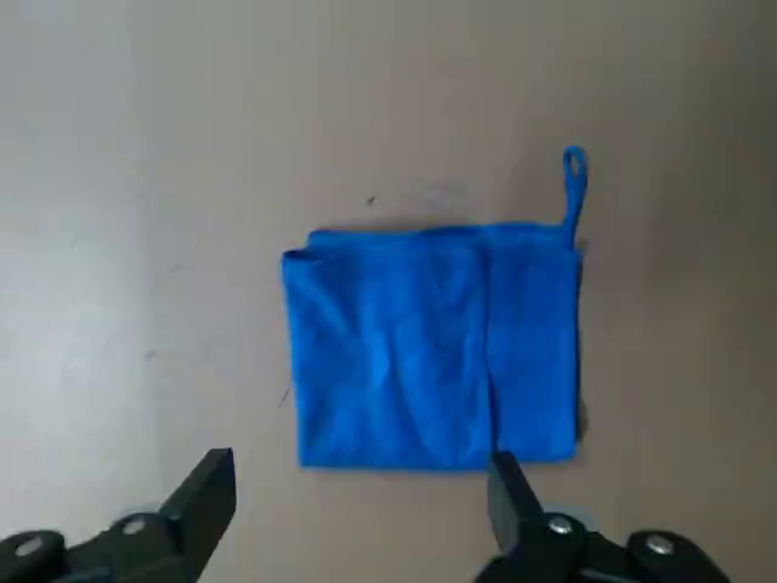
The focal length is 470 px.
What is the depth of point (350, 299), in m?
0.270
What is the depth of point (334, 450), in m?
0.287
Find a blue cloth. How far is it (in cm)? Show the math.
Pixel: (432, 337)
Endpoints: (289, 329), (576, 303)
Apparent size = sqrt((576 - 289)**2 + (329 - 303)**2) = 288 px
Real size ~ 17.0 cm
Distance from the camera = focal length * real size / apparent size = 470 * 17.0 / 288 = 27.7 cm
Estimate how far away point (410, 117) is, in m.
0.265
